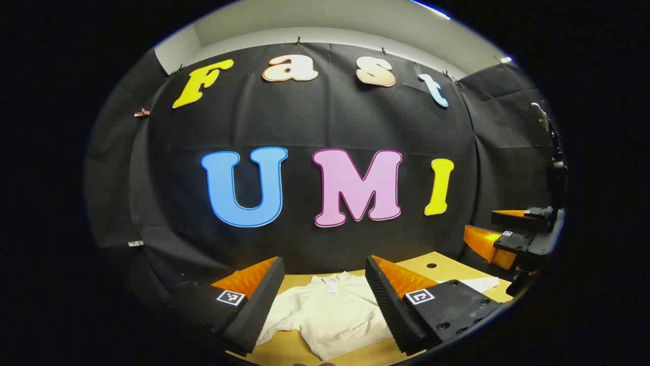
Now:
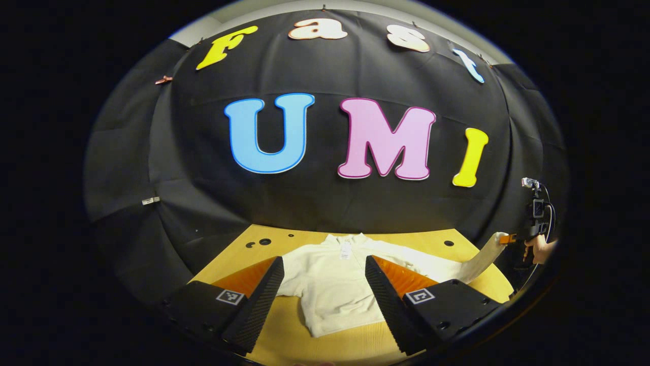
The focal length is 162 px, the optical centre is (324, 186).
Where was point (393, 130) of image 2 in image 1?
[363, 177]
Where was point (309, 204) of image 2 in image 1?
[290, 251]
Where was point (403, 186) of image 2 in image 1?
[378, 225]
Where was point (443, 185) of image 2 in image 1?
[416, 216]
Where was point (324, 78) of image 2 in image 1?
[296, 129]
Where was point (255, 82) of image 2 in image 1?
[229, 131]
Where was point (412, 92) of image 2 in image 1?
[379, 134]
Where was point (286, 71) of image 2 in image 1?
[259, 122]
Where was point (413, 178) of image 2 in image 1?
[385, 218]
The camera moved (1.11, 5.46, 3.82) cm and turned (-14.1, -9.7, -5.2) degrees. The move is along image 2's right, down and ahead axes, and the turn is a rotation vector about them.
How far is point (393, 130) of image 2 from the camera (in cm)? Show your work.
Match in image 1: (363, 177)
Lens distortion: too large to triangulate
Depth ≈ 47.3 cm
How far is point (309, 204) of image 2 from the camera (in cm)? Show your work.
Match in image 1: (290, 251)
Lens distortion: too large to triangulate
Depth ≈ 63.1 cm
